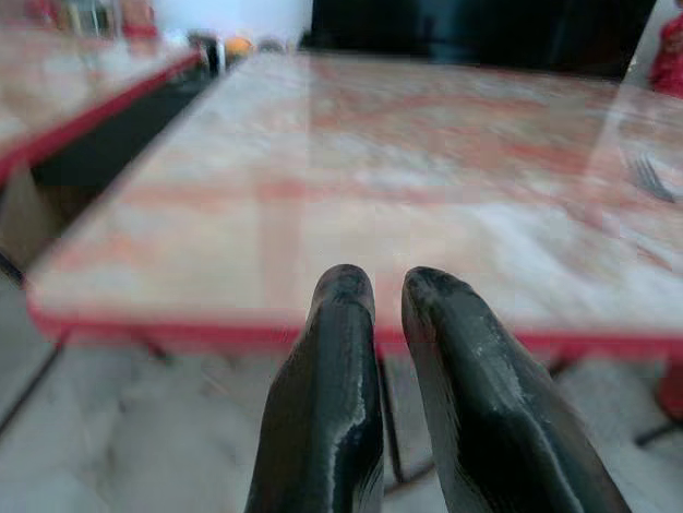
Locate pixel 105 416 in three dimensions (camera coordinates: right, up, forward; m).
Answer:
(-0.488, -0.331, 0.904)

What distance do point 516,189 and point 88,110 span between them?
468 millimetres

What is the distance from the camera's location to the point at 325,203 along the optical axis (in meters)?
0.266

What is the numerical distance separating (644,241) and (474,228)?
0.107 m

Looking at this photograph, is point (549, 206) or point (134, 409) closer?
point (549, 206)

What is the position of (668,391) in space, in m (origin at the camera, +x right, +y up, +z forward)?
(0.805, -0.331, 1.075)

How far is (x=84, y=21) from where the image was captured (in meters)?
1.176

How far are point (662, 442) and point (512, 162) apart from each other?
39.38 inches

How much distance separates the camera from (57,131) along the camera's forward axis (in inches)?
17.11

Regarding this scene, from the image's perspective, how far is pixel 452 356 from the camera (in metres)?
0.065

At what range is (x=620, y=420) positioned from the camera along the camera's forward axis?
1043 mm

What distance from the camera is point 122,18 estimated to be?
1310 millimetres

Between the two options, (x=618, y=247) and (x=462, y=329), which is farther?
(x=618, y=247)

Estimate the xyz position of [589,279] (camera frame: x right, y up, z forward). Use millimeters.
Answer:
(124, -12, 218)

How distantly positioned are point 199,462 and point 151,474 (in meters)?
0.086

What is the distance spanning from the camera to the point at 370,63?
2.392 feet

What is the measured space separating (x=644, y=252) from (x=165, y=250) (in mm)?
261

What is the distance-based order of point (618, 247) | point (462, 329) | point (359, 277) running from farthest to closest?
point (618, 247) → point (359, 277) → point (462, 329)

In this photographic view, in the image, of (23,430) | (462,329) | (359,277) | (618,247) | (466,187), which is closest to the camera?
(462,329)

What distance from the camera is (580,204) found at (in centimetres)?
30.0

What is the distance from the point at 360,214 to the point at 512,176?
0.487ft

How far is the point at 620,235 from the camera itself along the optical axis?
0.265 metres
